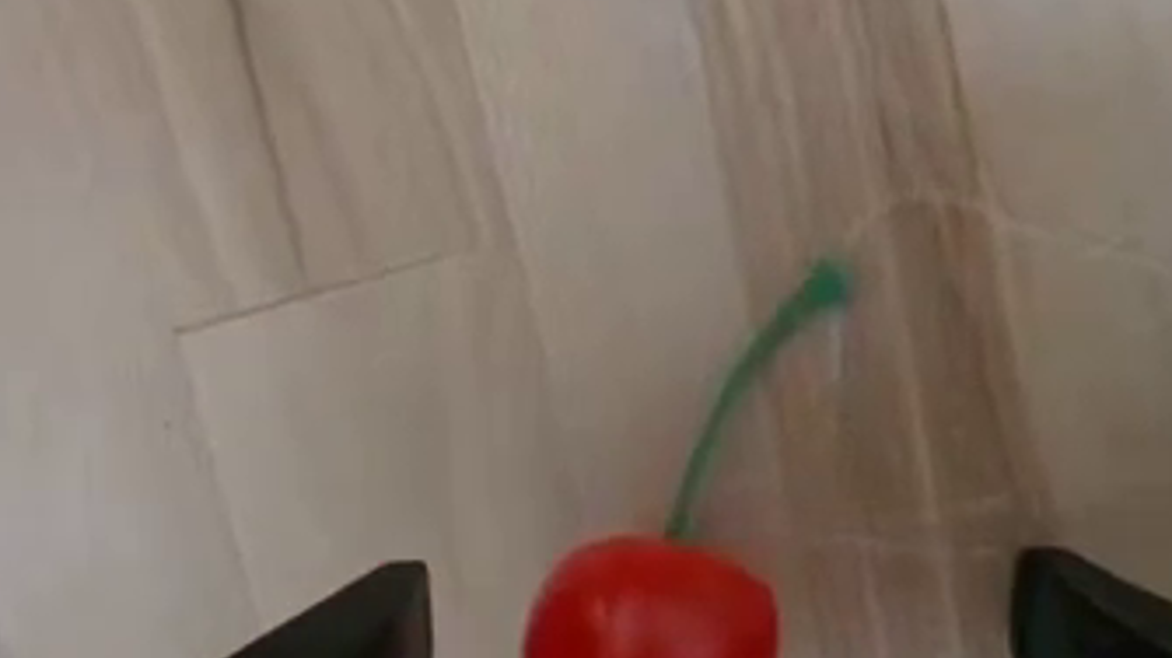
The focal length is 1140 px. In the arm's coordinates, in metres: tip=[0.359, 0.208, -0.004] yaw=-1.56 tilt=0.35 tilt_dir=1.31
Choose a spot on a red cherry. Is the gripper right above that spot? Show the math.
Red cherry: at (652, 645)
Spot straight below the gripper: (722, 603)
Gap right in the picture: about -0.003 m
Gap up in the picture: about 0.001 m
Picture right, in the arm's axes = (cos(yaw), sin(yaw)) = (cos(-1.56), sin(-1.56)) = (0.011, -1.000)
Picture up, in the arm's axes = (-sin(yaw), cos(yaw)) = (1.000, 0.011)
Move = gap right * picture right + gap up * picture up = -0.003 * (0.011, -1.000) + 0.001 * (1.000, 0.011) = (0.001, 0.003) m
New position = tip + move = (0.359, 0.208) + (0.001, 0.003) = (0.360, 0.211) m
Length of the move = sqrt(0.001^2 + 0.003^2) = 0.003 m
Lined up (within 0.02 m)? 0.003 < 0.02, so yes
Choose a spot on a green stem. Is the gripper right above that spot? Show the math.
Green stem: at (823, 295)
Spot straight below the gripper: (722, 603)
Gap right in the picture: about 0.008 m
Gap up in the picture: about 0.030 m
Picture right, in the arm's axes = (cos(yaw), sin(yaw)) = (cos(-1.56), sin(-1.56)) = (0.011, -1.000)
Picture up, in the arm's axes = (-sin(yaw), cos(yaw)) = (1.000, 0.011)
Move = gap right * picture right + gap up * picture up = 0.008 * (0.011, -1.000) + 0.030 * (1.000, 0.011) = (0.030, -0.008) m
New position = tip + move = (0.359, 0.208) + (0.030, -0.008) = (0.389, 0.200) m
Length of the move = sqrt(0.030^2 + (-0.008)^2) = 0.031 m
Lined up (within 0.02 m)? 0.031 >= 0.02, so no
